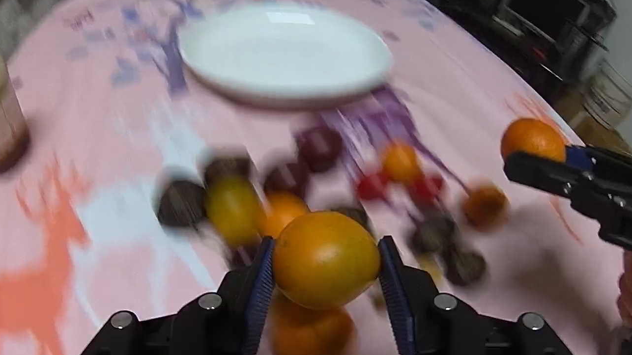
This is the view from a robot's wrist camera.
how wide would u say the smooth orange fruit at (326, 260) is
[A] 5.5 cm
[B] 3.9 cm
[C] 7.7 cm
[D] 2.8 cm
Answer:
B
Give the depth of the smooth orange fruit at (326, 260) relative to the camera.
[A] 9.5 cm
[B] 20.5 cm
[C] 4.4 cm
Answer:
A
